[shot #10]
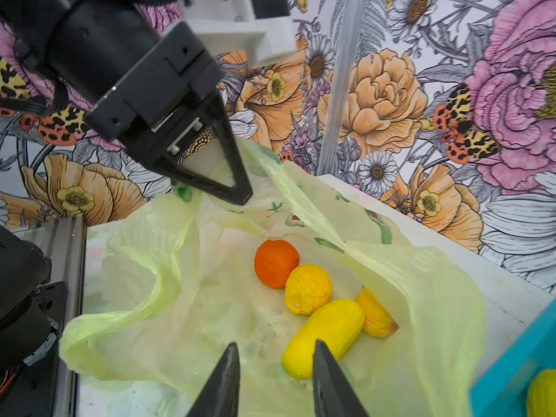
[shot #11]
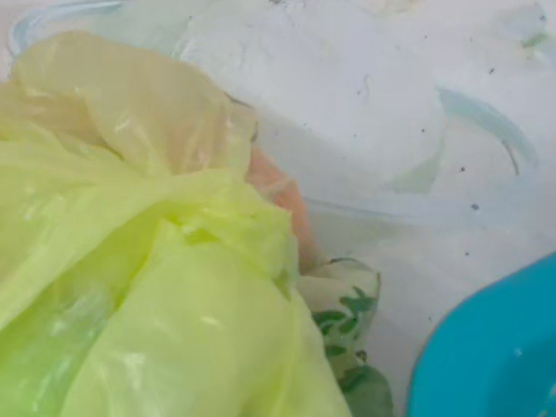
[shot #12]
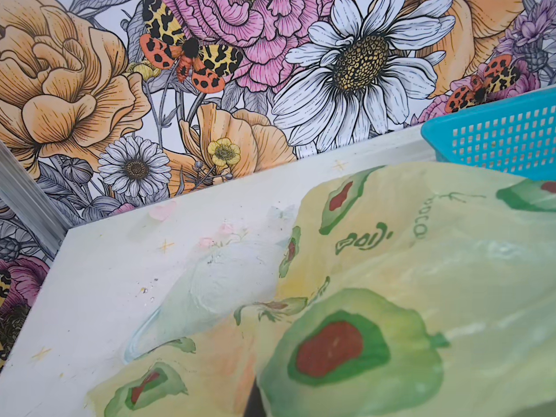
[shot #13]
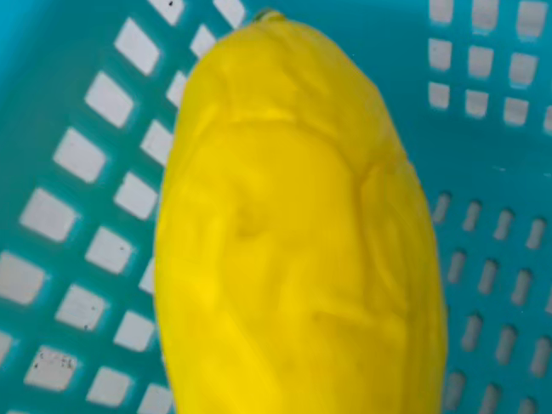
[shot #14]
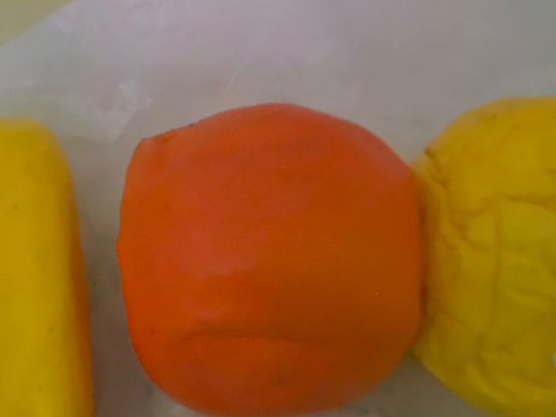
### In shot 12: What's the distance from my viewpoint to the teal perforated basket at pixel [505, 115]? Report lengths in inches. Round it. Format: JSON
{"result_in": 16}

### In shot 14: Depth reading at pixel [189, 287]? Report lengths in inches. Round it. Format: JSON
{"result_in": 5}

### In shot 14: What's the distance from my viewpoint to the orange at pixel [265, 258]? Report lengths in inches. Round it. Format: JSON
{"result_in": 5}

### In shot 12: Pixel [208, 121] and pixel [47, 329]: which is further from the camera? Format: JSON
{"result": "pixel [208, 121]"}

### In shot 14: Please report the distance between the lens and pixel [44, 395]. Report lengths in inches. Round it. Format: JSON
{"result_in": 5}

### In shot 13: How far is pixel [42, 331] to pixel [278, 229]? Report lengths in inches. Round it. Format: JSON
{"result_in": 2}

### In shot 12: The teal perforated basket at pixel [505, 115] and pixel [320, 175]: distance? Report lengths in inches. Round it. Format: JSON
{"result_in": 11}

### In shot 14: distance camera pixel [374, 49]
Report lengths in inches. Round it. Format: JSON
{"result_in": 10}

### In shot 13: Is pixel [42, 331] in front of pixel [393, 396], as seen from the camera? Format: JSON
{"result": false}

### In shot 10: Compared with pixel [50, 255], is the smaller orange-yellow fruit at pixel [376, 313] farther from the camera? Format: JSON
{"result": false}

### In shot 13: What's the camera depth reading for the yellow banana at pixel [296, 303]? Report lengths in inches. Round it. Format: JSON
{"result_in": 3}

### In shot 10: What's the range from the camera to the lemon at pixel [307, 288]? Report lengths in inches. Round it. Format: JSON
{"result_in": 13}

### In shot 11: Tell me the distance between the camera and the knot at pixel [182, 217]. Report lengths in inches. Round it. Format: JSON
{"result_in": 4}

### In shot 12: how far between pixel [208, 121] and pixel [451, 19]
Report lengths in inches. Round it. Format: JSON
{"result_in": 18}

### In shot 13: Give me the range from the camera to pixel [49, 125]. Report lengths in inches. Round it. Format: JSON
{"result_in": 4}

